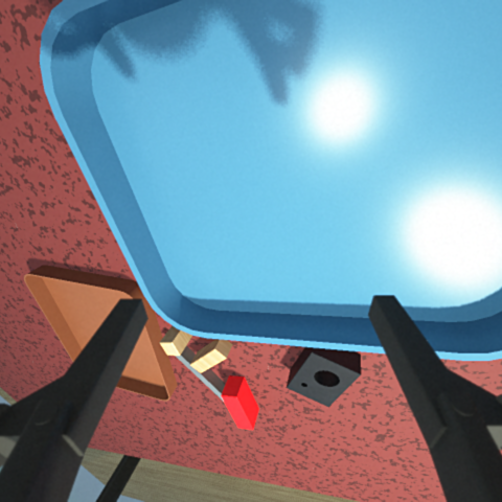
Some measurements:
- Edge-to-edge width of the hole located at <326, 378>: 3 centimetres
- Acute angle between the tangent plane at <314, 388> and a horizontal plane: 1°
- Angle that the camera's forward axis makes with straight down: 36°
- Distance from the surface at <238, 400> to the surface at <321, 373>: 12 centimetres
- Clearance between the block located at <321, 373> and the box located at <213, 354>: 8 centimetres
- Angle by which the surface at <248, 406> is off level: 89°
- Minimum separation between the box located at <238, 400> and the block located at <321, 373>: 7 centimetres
